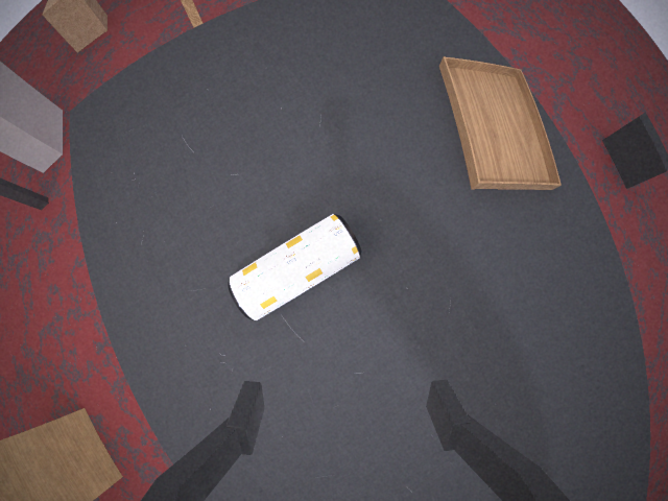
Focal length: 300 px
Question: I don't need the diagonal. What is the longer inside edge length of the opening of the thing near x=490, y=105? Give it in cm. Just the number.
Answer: 19.9

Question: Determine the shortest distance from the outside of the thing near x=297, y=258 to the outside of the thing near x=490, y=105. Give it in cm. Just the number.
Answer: 16.8

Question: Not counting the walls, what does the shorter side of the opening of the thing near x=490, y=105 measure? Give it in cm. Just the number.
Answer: 13.8

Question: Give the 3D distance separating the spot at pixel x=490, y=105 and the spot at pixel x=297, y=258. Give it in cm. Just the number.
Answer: 35.2

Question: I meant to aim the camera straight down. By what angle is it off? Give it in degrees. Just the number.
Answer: 8

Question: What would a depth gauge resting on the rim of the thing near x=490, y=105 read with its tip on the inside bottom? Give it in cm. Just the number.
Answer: 2.0

